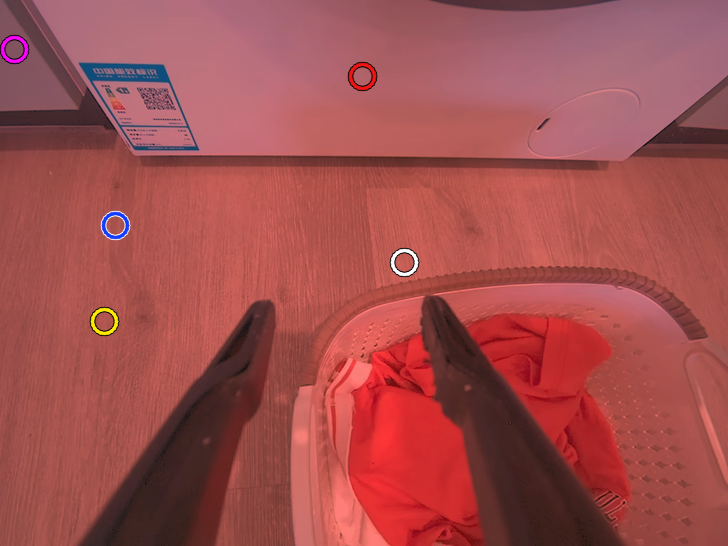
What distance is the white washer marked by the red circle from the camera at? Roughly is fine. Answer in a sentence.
I'd estimate 31 cm.
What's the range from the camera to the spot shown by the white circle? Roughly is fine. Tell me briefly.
Approximately 42 cm.
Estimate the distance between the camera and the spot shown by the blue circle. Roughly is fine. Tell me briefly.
40 cm from the camera.
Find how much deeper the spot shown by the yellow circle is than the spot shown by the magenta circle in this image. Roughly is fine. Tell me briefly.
Close to 9 cm.
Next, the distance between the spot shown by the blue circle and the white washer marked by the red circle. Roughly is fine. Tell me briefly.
About 30 cm apart.
